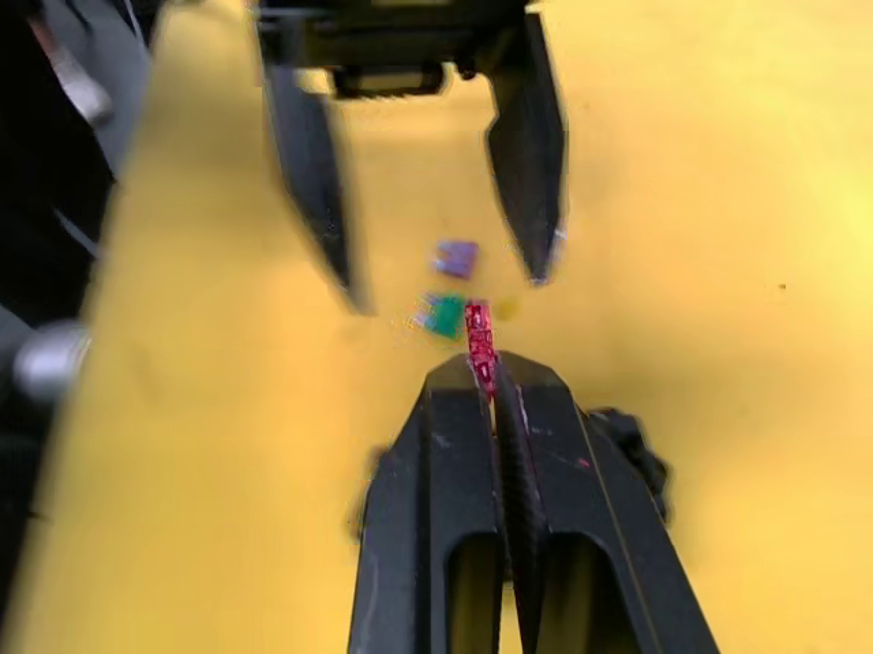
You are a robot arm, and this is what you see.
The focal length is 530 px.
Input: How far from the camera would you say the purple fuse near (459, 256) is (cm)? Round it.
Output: The camera is 24 cm from the purple fuse near (459, 256).
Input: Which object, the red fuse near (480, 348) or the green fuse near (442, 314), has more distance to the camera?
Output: It's the green fuse.
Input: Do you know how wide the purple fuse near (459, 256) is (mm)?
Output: Roughly 18 mm.
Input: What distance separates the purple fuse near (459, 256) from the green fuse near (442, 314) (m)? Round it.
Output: roughly 0.03 m
